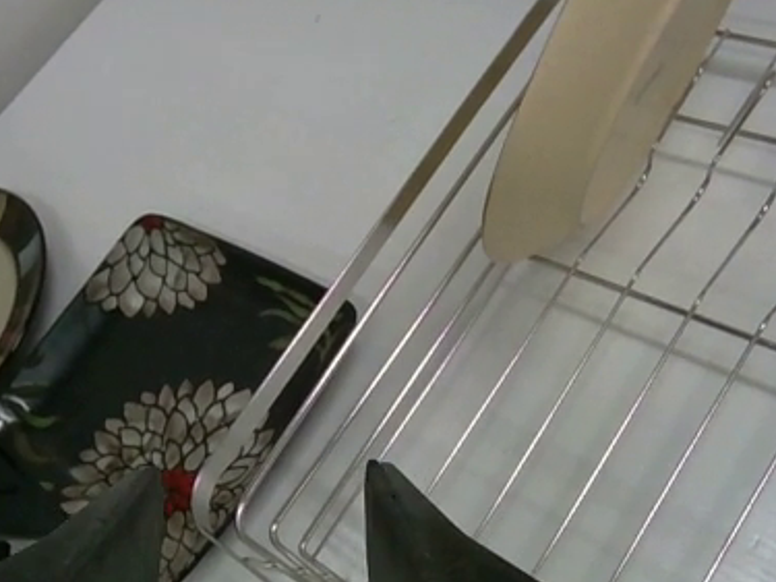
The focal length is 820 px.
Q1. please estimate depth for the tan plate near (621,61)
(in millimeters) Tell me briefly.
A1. 274 mm from the camera.

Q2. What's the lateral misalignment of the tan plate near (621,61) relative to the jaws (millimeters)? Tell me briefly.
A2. Maybe 117 mm to the right.

